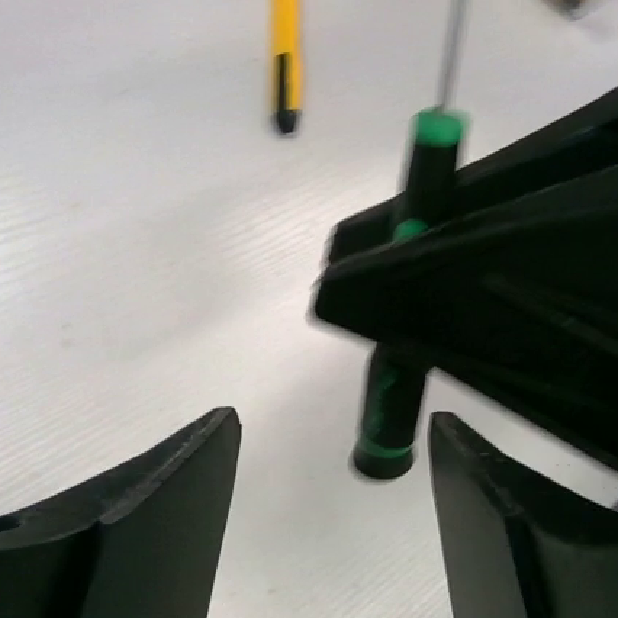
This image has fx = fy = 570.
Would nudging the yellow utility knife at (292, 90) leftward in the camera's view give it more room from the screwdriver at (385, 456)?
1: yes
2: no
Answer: 1
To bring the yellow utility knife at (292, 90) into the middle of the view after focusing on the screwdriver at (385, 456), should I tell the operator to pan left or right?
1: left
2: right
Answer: 1
